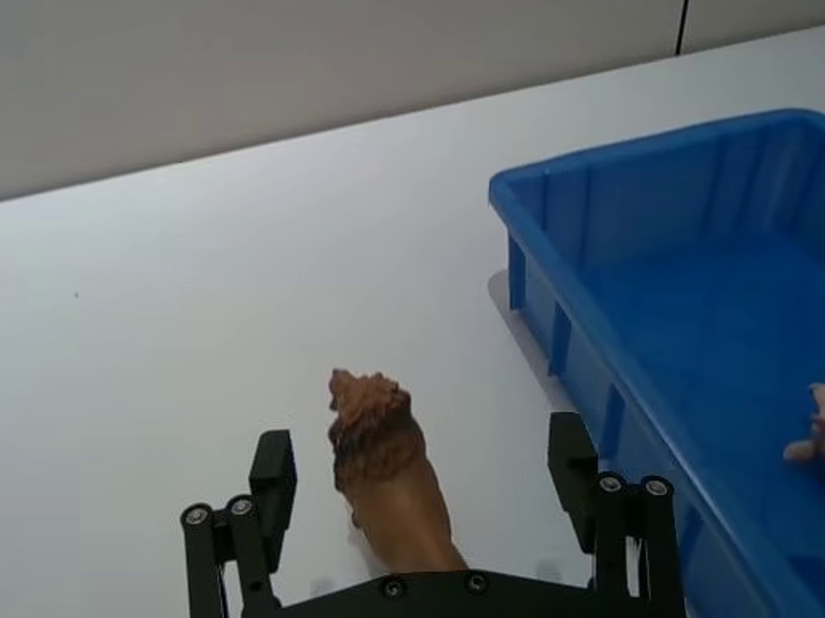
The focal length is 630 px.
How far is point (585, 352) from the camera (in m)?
0.240
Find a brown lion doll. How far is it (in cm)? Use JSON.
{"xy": [384, 475], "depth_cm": 18.2}
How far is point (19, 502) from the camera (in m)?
0.247
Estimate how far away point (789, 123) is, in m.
0.306
